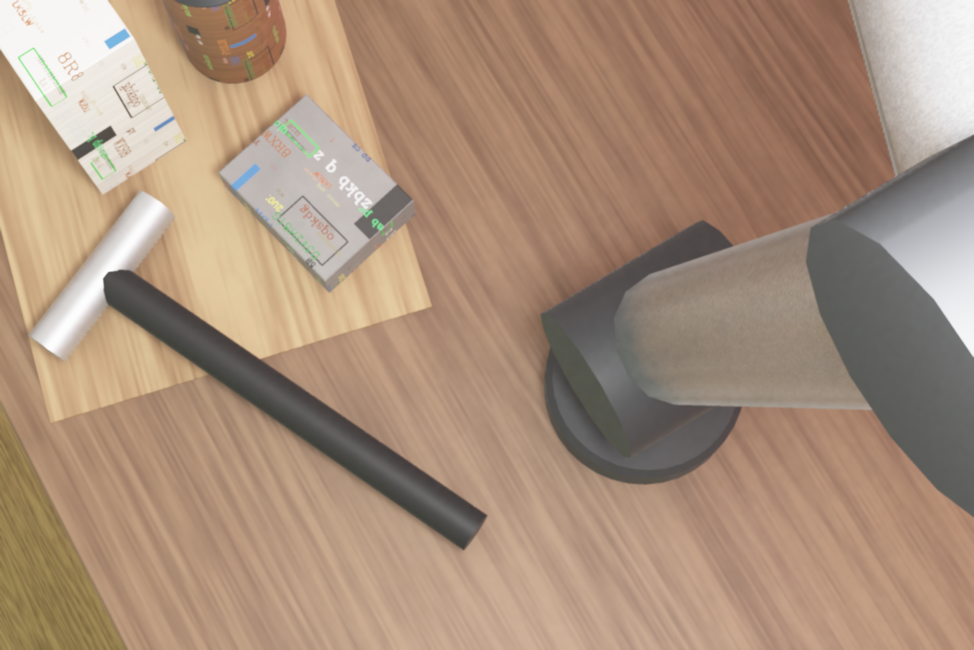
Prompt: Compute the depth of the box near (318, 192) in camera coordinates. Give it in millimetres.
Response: approx. 1006 mm

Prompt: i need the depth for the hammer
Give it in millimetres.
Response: approx. 984 mm

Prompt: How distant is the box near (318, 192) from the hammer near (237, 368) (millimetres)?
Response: approx. 117 mm

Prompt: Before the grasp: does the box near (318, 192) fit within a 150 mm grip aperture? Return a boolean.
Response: true

